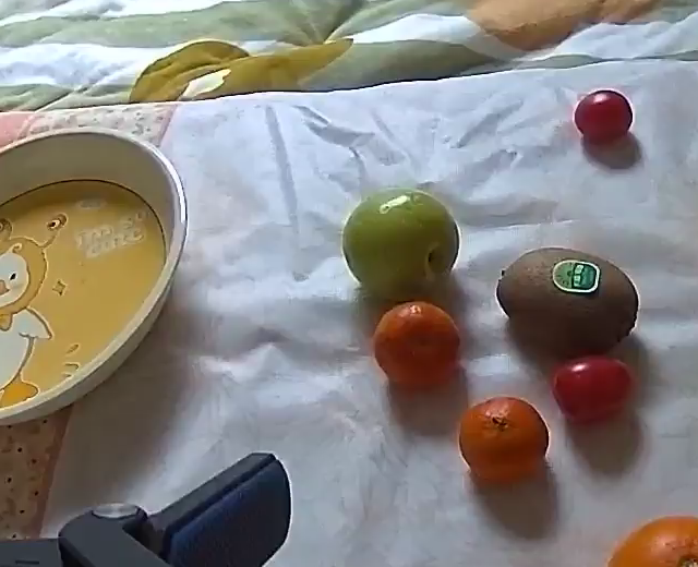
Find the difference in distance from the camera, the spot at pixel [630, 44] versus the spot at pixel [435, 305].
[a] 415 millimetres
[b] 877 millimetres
a
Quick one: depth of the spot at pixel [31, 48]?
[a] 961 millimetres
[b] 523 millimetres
a
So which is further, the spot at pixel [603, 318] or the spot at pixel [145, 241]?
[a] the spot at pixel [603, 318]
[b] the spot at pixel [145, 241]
b
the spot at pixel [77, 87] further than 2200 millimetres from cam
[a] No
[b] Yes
a
